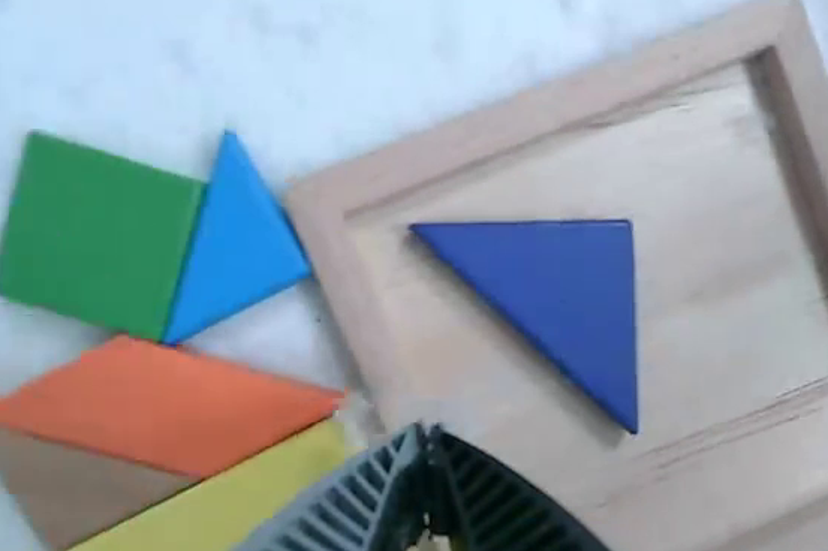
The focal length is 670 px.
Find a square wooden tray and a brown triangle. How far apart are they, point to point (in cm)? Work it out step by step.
Square wooden tray: pixel (554, 110), depth ≈ 15.2 cm
Brown triangle: pixel (60, 484), depth ≈ 14.3 cm
Offset in the image plane ≈ 13.3 cm
Depth offset = 15.2 - 14.3 = 0.9 cm
Straight-line distance = √(offset in the image plane² + depth offset²) = √(13.3² + 0.9²) = 13.3 cm
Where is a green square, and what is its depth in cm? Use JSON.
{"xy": [92, 229], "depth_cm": 13.9}
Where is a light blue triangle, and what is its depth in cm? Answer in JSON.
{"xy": [240, 244], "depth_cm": 14.1}
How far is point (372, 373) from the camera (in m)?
0.152
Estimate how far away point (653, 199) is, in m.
0.156
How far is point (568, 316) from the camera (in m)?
0.153
